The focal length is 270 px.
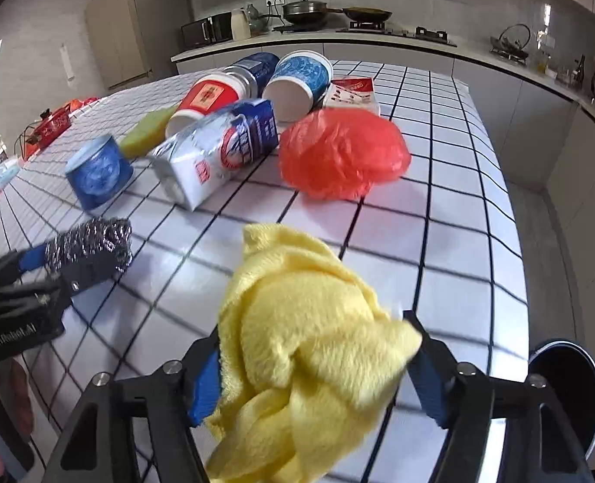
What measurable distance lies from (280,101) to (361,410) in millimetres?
266

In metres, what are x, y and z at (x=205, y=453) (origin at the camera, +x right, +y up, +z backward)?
(-0.044, -0.095, -0.087)

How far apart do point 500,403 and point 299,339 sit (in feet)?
0.22

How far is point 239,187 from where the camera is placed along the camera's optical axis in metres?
0.20

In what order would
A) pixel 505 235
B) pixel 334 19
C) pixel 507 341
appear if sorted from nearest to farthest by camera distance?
pixel 507 341
pixel 505 235
pixel 334 19

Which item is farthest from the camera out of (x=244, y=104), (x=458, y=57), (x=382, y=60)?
(x=382, y=60)

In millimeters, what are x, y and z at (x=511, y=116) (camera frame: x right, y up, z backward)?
(1255, 763, -1074)

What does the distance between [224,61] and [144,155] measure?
1827 mm

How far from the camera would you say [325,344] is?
0.256 ft

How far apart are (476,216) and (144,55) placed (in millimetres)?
2447

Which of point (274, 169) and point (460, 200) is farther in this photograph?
point (274, 169)

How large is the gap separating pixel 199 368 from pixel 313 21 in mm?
2048

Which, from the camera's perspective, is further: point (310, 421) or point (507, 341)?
point (507, 341)

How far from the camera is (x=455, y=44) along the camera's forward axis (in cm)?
103.9

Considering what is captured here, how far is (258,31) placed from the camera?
156.8 centimetres

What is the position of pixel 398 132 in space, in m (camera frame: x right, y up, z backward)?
(0.060, 0.066, -0.142)

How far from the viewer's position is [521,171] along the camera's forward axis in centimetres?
128.5

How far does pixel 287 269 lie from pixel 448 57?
1.61 m

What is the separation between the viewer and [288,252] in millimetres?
106

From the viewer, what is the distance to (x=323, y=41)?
50.31 inches

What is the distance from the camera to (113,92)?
1885mm

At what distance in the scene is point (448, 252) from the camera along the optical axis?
140 mm

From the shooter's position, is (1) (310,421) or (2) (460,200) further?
(2) (460,200)
